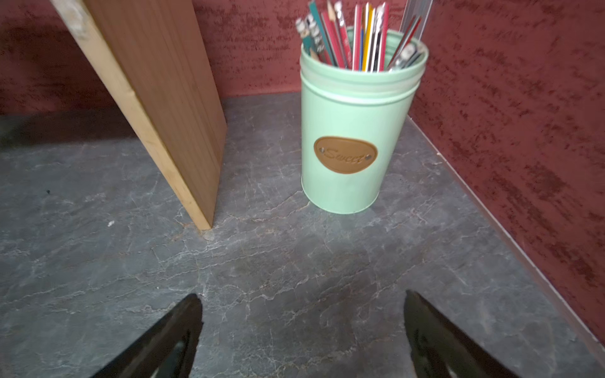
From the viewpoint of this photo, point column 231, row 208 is 270 millimetres away.
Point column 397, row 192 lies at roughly 281 millimetres from the camera.
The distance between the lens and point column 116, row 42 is 124 millimetres.
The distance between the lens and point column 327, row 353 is 173 millimetres.
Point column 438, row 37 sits 363 millimetres from the camera.
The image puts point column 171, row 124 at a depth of 177 millimetres.
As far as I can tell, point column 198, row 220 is 236 millimetres from the camera.
